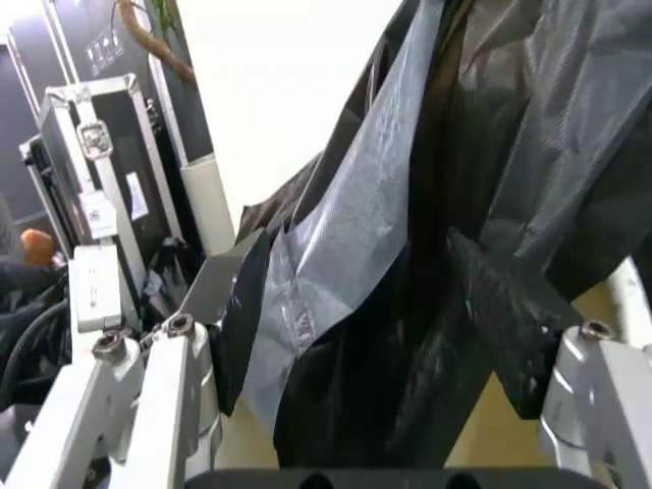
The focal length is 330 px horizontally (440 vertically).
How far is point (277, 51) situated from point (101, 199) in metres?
0.764

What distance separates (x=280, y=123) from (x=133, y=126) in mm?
726

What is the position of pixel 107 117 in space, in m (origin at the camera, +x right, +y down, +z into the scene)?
(-0.686, -0.314, 1.052)

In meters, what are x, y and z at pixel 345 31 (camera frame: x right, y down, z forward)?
(0.038, -0.250, 0.505)

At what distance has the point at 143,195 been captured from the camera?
3.559ft

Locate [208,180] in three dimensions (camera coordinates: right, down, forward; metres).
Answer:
(-0.369, -0.165, 1.077)

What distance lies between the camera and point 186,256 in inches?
41.63

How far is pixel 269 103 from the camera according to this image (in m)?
0.631

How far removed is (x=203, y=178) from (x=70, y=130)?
1.305ft

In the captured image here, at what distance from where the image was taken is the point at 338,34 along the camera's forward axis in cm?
51.3

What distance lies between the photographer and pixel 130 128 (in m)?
1.088

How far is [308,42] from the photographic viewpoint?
1.798ft

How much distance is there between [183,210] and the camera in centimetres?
120.1

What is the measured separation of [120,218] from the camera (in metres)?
1.040

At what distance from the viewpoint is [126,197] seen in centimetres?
106.2

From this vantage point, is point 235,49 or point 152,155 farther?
point 152,155

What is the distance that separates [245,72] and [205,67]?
0.119 metres

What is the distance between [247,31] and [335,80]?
0.667 feet

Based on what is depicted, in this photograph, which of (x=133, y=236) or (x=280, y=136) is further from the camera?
(x=133, y=236)

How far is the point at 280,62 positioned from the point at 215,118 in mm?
215

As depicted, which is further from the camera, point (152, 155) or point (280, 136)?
point (152, 155)
